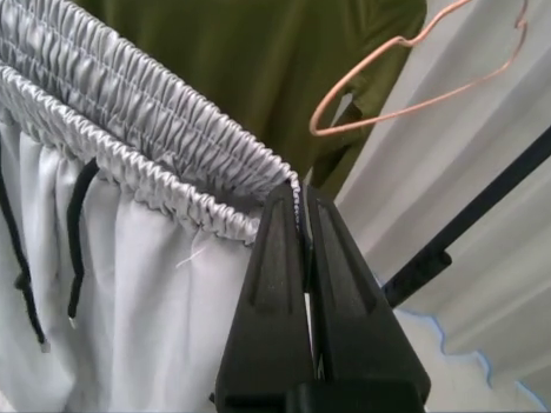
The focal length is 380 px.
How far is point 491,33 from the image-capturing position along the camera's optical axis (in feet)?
2.71

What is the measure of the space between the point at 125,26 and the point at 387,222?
0.94 meters

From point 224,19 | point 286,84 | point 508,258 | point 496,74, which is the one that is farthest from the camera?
point 508,258

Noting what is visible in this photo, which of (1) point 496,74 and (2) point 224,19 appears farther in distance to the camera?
(1) point 496,74

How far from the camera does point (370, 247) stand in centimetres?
124.5

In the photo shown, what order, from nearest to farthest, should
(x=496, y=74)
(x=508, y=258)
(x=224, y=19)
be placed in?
1. (x=224, y=19)
2. (x=496, y=74)
3. (x=508, y=258)

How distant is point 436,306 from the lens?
131.9cm

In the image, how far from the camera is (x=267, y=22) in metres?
0.45

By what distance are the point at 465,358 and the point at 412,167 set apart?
2.475 feet

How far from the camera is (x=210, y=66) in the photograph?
47.3cm

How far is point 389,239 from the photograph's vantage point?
122.4 centimetres

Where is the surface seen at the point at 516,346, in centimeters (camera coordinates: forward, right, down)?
(121.4, 76.4, 44.5)

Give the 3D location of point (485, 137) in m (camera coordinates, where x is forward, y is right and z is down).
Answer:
(0.933, 0.511, -0.170)

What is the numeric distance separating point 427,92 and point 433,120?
0.08 meters

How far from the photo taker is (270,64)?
1.592 feet

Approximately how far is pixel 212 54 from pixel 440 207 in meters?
0.86

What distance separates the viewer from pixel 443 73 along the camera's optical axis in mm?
912

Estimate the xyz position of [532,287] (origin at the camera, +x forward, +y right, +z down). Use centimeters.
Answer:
(106.8, 71.7, 22.7)

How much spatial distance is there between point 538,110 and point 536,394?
1.02 meters

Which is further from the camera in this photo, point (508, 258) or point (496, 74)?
point (508, 258)

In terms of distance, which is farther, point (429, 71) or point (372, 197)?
point (372, 197)

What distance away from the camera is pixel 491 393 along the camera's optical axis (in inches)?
50.62

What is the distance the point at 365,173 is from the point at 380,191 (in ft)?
0.26
